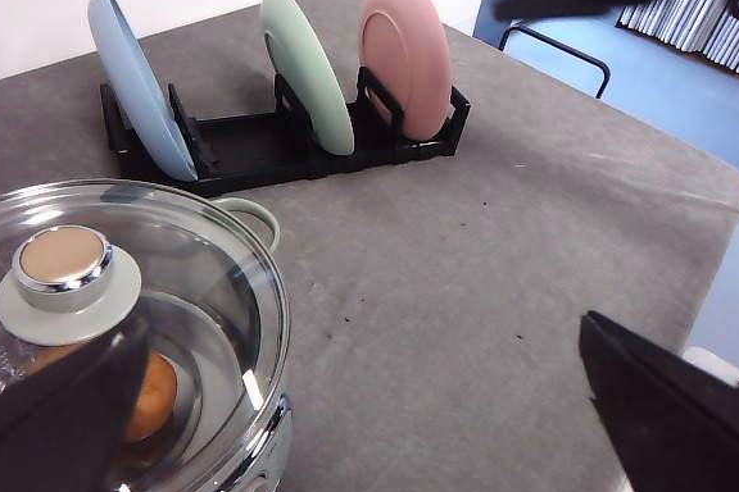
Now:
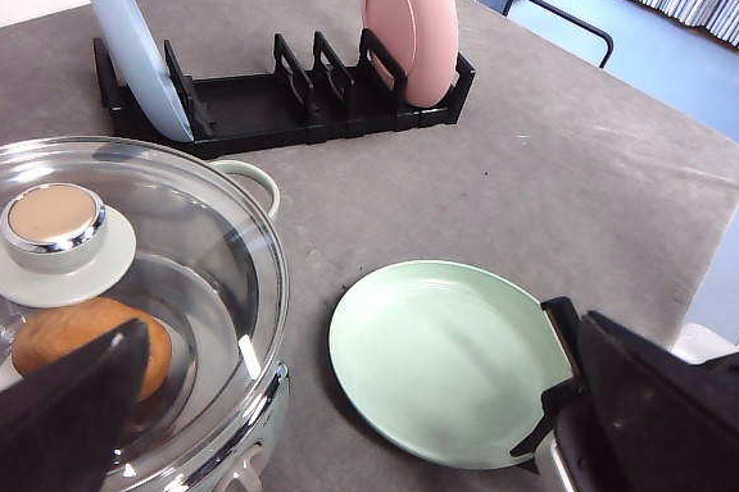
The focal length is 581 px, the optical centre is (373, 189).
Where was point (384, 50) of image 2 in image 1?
[381, 87]
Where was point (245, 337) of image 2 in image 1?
[249, 371]
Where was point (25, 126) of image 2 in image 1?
[35, 170]
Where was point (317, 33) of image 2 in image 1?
hidden
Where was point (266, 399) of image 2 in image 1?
[268, 432]
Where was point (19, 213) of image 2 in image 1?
[30, 255]
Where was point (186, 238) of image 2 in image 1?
[191, 276]
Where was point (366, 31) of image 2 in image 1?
[363, 69]
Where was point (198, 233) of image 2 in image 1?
[202, 270]
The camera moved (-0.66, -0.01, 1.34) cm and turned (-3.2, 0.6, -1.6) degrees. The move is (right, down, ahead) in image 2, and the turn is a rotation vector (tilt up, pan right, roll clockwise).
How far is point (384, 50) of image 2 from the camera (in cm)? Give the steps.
In image 1: (381, 87)
Lens distortion: small
Corrected for the turn = (381, 87) rotated by (3.2, -0.6, 1.6) degrees = (378, 53)
Parallax in x = 378 - 384 = -6 px, too small to triangulate
Depth by eye: about 69.4 cm
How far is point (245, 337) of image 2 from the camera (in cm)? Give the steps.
In image 1: (249, 371)
Lens distortion: small
Corrected for the turn = (249, 371) rotated by (3.2, -0.6, 1.6) degrees = (240, 333)
Parallax in x = 240 - 245 = -5 px, too small to triangulate
Depth by eye: about 33.6 cm
